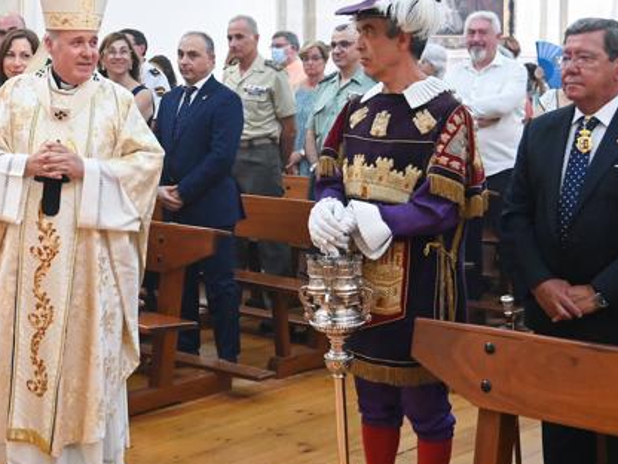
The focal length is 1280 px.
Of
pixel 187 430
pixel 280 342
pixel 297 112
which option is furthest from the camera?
pixel 297 112

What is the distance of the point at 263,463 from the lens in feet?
16.6

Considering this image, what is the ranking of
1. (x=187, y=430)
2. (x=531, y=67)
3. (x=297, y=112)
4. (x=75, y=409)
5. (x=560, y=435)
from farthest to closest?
1. (x=531, y=67)
2. (x=297, y=112)
3. (x=187, y=430)
4. (x=75, y=409)
5. (x=560, y=435)

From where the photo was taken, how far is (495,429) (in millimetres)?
3421

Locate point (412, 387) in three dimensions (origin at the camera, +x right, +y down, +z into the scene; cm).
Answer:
(31, 46, 385)

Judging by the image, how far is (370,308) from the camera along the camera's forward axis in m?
3.81

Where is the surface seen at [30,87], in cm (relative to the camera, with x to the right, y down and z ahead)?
(-100, -52, 457)

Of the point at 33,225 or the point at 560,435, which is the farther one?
the point at 33,225

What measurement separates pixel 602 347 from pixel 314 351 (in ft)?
12.4

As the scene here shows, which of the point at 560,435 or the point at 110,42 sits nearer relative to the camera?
the point at 560,435

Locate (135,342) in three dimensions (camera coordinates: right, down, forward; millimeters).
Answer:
(-632, 404, 4671)

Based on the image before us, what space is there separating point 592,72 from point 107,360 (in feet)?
6.42

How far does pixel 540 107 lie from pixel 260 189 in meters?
3.50

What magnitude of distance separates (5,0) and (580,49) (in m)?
6.51

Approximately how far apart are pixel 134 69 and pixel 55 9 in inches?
104

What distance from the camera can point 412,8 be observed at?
146 inches

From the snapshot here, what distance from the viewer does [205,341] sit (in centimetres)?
751

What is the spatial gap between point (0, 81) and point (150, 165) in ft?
6.85

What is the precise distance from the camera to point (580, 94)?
374 cm

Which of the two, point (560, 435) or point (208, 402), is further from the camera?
point (208, 402)

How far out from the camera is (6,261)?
452cm

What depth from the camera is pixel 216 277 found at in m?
6.57

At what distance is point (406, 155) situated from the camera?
3805 millimetres
